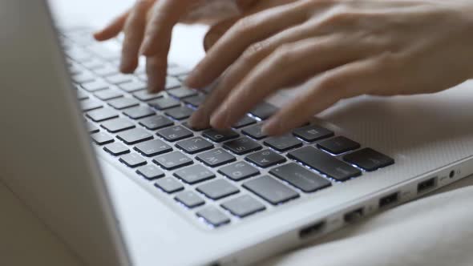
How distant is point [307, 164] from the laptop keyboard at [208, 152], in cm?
5.2 centimetres

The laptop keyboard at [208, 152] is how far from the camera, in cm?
43.3 centimetres

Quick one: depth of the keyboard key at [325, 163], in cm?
41.5 centimetres

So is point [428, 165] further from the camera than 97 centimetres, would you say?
No

